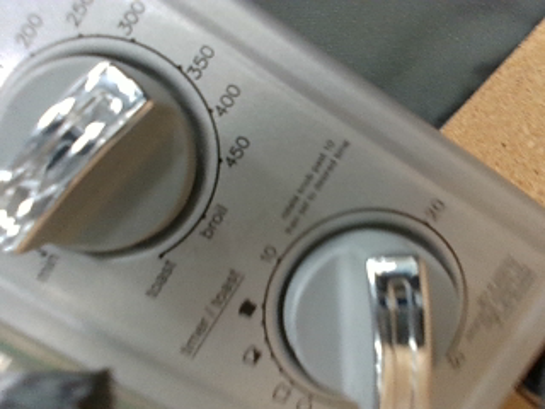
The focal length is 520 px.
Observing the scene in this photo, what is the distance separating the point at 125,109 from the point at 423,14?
313mm

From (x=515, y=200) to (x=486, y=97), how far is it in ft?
0.796

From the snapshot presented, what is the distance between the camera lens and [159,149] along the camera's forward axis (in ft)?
0.297

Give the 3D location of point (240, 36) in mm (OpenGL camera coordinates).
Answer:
(-7, 30, -95)

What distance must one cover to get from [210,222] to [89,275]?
0.083ft

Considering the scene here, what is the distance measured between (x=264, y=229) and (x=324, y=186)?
14 millimetres

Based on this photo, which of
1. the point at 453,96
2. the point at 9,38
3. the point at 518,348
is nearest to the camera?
the point at 9,38

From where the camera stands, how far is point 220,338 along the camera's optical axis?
0.106 m

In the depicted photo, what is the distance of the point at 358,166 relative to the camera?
101 millimetres

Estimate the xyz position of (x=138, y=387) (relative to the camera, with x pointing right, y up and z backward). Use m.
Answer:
(-0.029, -0.037, -0.107)

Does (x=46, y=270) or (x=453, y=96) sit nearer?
(x=46, y=270)

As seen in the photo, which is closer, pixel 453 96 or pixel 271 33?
pixel 271 33

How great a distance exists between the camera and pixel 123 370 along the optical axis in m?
0.105

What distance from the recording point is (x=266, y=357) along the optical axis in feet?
0.353

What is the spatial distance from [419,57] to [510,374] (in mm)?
275

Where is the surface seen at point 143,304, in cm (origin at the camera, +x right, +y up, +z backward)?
(-2.7, -2.0, -10.3)

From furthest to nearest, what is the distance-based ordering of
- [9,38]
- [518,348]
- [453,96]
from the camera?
[453,96] > [518,348] > [9,38]

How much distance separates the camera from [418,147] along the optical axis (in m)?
0.102

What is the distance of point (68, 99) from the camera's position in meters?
0.081

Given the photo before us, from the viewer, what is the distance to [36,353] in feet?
0.344

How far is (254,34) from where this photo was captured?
0.311 feet

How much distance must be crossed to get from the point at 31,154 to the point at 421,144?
69 mm
